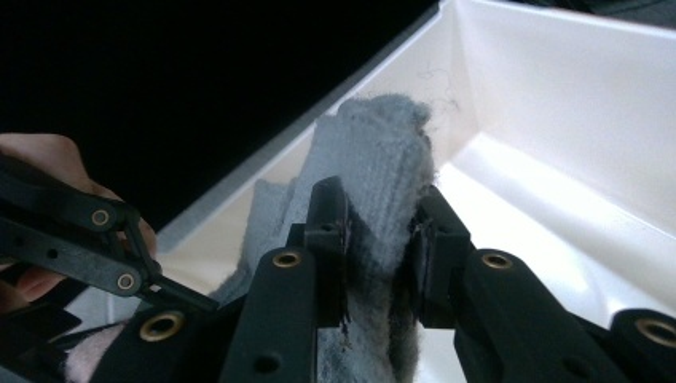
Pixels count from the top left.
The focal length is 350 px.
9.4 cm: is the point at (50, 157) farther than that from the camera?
Yes
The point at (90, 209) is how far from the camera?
11.7 cm
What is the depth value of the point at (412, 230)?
8.5 cm
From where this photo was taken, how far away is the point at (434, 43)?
24.9 cm
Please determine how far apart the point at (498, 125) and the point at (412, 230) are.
25.7 cm
